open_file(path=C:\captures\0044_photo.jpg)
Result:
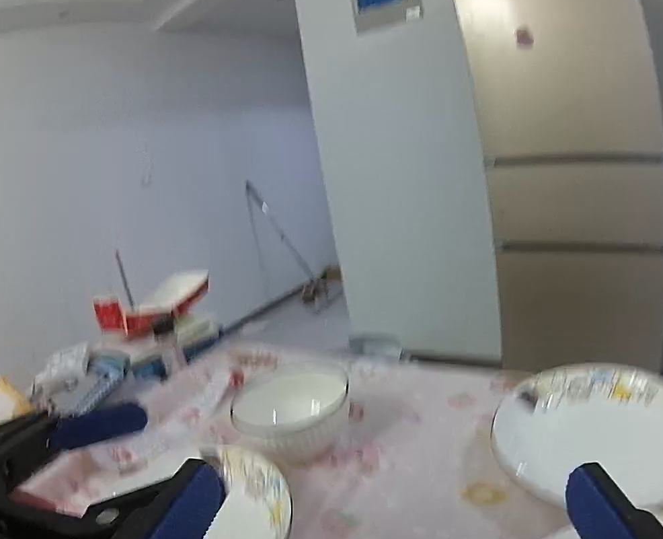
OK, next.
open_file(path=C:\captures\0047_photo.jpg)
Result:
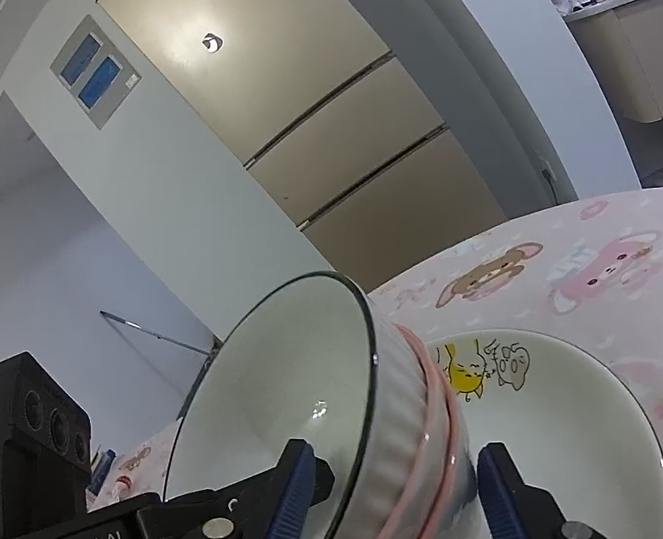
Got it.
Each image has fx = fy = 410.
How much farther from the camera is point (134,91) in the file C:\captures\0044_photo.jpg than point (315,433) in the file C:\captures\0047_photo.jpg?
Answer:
2.26m
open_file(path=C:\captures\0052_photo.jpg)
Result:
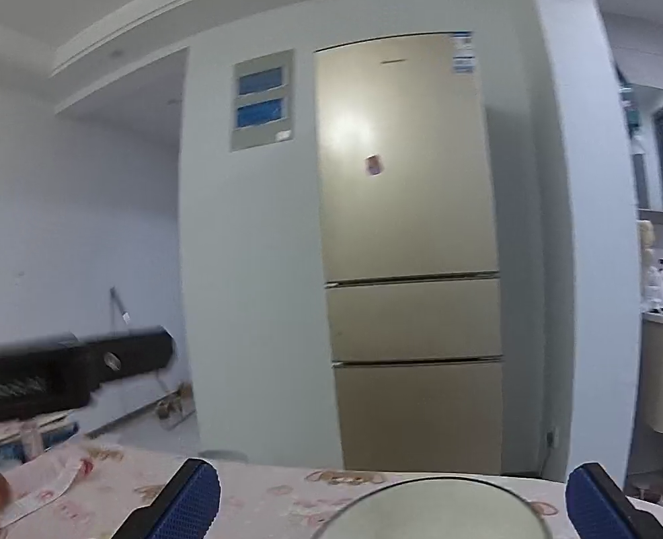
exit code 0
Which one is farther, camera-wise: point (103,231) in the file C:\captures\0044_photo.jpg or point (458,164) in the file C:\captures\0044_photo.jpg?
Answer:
point (103,231) in the file C:\captures\0044_photo.jpg
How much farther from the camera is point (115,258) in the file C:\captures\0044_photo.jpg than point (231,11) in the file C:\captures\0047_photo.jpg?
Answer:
1.39m
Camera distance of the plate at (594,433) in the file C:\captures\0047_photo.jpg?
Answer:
0.12m
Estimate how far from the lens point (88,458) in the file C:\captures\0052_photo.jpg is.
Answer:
0.54m
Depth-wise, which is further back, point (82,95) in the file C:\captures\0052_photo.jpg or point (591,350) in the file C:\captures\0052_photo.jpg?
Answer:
point (82,95) in the file C:\captures\0052_photo.jpg
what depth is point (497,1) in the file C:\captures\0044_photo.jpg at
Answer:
0.92m
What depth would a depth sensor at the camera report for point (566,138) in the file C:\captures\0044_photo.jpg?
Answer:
0.93m
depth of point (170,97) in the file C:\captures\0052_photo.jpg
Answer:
2.78m
